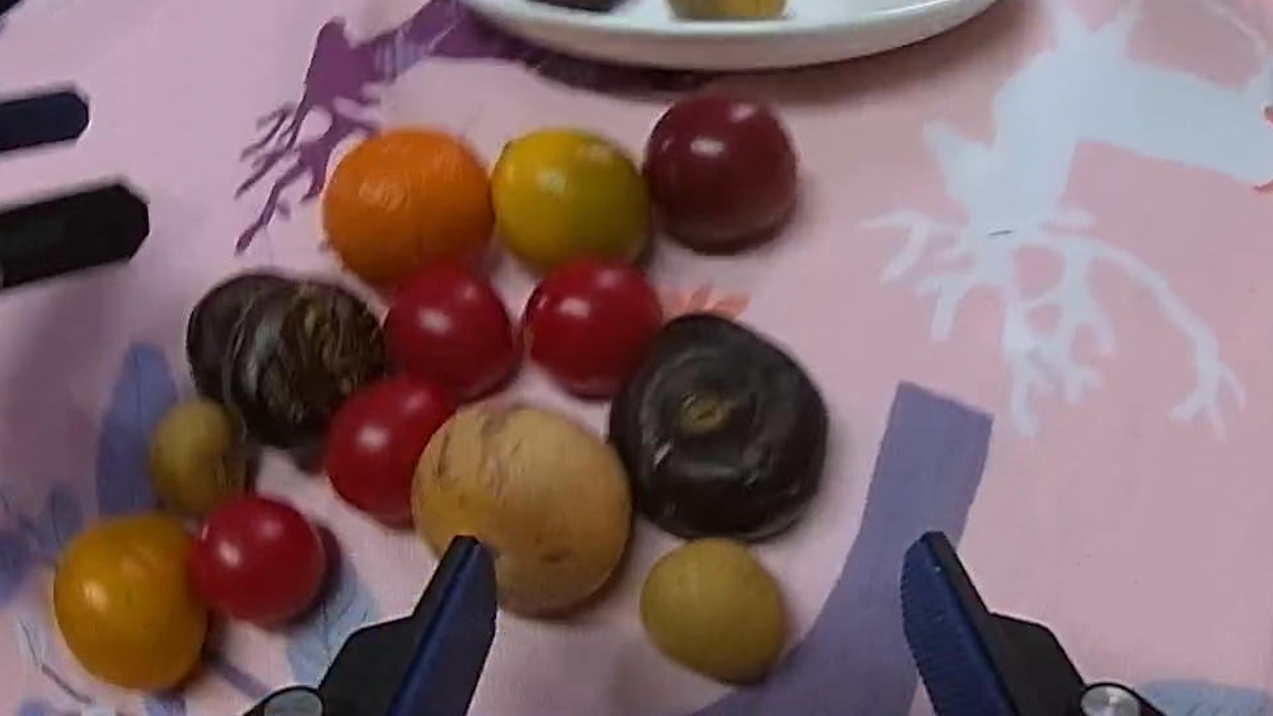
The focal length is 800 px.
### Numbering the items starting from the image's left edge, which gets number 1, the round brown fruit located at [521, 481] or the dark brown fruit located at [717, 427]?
The round brown fruit.

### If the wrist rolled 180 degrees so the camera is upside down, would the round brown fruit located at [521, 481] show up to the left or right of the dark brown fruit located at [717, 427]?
Right.

